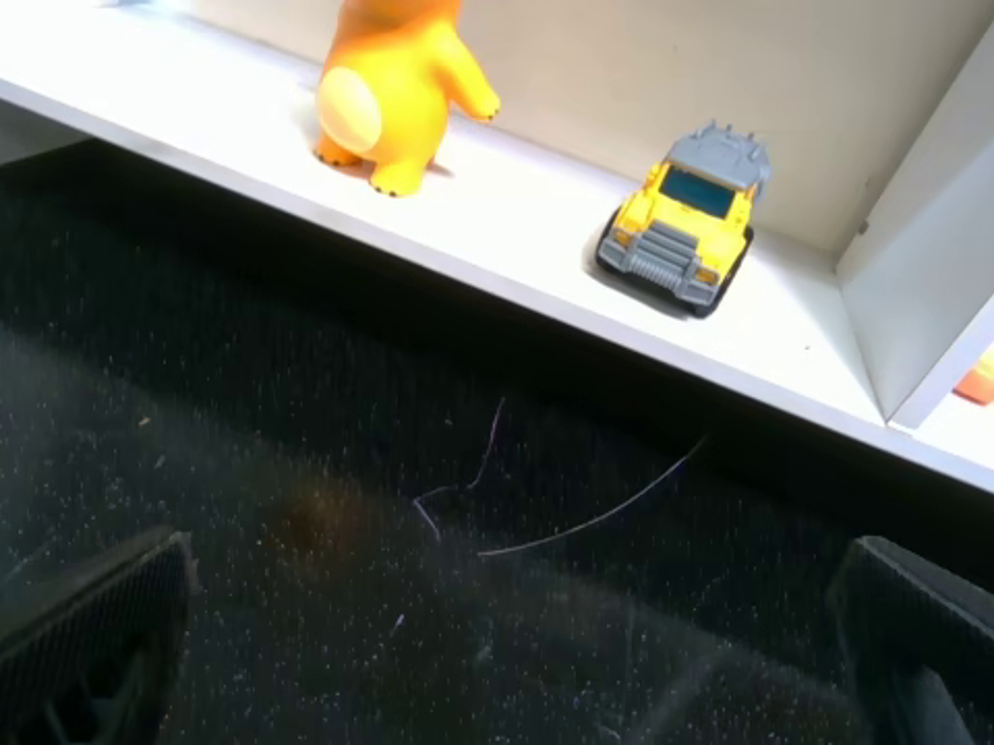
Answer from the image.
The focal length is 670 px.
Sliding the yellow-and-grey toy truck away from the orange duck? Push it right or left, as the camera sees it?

right

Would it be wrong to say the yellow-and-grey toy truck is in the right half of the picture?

no

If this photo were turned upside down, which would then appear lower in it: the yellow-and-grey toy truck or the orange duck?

the orange duck

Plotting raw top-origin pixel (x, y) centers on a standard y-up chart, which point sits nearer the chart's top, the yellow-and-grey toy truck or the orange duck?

the yellow-and-grey toy truck

